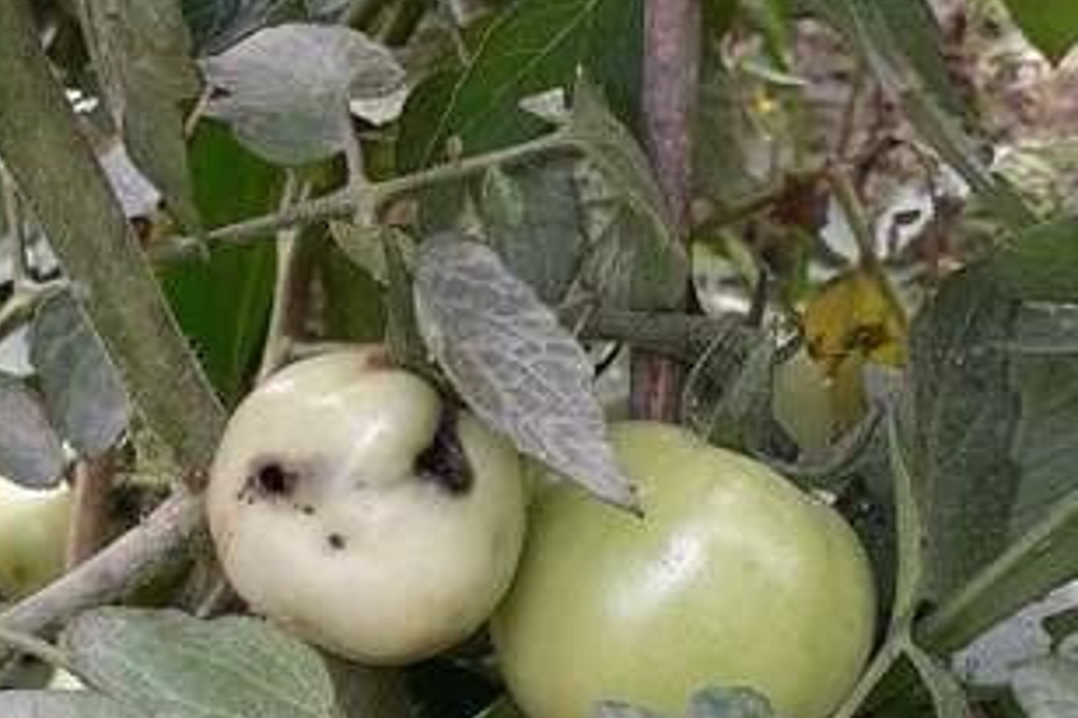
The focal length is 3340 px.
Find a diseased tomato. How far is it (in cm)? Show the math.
Pixel: (365, 509)
Edges: (239, 408), (491, 607)
Size in the image = √((491 − 239)² + (607 − 408)²) = 321 px
Real size ≈ 5.4 cm
Depth = focal length × real size ÷ size in the image = 3340 × 5.4 ÷ 321 = 56.2 cm
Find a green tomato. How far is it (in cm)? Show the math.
Pixel: (684, 593)
Edges: (495, 625), (866, 562)
Size in the image = √((866 − 495)² + (625 − 562)²) = 376 px
Real size ≈ 6.4 cm
Depth = focal length × real size ÷ size in the image = 3340 × 6.4 ÷ 376 = 56.9 cm
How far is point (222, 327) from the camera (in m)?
0.793
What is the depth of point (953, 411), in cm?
59.9
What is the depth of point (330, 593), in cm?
55.7
